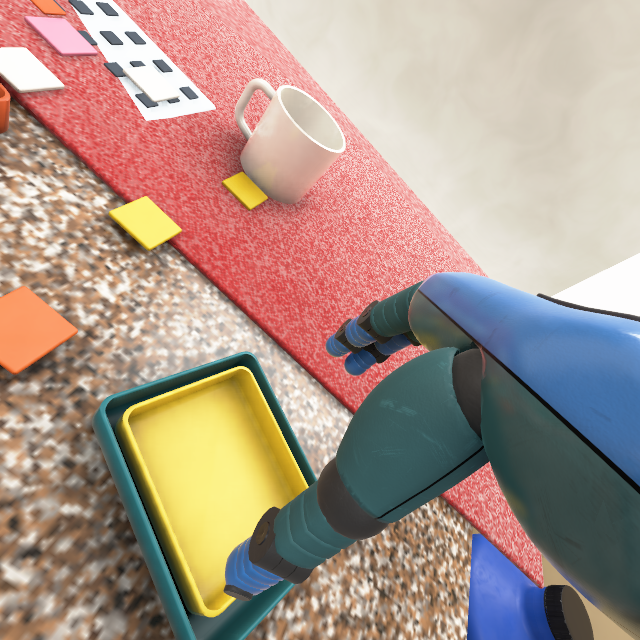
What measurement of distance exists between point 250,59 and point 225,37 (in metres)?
0.05

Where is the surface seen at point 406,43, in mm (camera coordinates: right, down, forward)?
(628, -2007, 2614)

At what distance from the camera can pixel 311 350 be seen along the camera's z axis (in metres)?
0.38

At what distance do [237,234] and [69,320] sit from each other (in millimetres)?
185

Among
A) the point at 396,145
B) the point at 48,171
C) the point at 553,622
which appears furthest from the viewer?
the point at 396,145

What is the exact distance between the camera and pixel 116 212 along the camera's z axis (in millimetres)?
302

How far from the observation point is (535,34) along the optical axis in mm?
2343

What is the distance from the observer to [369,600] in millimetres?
294

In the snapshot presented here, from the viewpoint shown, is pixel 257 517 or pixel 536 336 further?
pixel 257 517

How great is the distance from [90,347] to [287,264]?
221mm

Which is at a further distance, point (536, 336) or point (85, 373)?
point (85, 373)

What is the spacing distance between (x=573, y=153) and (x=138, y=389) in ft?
10.93

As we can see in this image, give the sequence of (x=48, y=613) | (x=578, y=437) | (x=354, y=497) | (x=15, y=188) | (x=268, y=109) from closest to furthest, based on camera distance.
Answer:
1. (x=578, y=437)
2. (x=354, y=497)
3. (x=48, y=613)
4. (x=15, y=188)
5. (x=268, y=109)

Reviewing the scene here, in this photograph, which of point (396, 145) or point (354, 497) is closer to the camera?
point (354, 497)

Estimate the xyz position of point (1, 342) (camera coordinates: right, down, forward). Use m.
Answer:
(-0.188, 0.013, 0.213)

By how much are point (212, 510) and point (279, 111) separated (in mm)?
387

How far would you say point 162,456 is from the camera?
0.796 ft

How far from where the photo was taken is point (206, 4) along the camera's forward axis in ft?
1.98

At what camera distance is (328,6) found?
2660 millimetres

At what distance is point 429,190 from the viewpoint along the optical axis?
3.12 metres

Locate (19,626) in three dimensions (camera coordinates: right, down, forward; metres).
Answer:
(-0.146, 0.149, 0.175)

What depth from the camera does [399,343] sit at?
193 mm

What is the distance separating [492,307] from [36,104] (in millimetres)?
405
